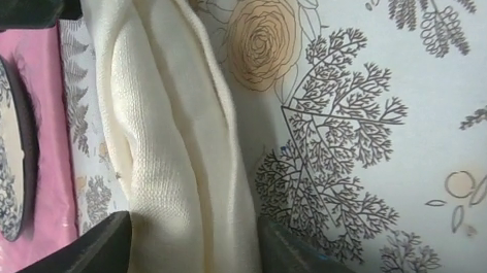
Input: From fingertips to the blue-patterned plate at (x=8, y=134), what's the distance?
Output: 40.4 cm
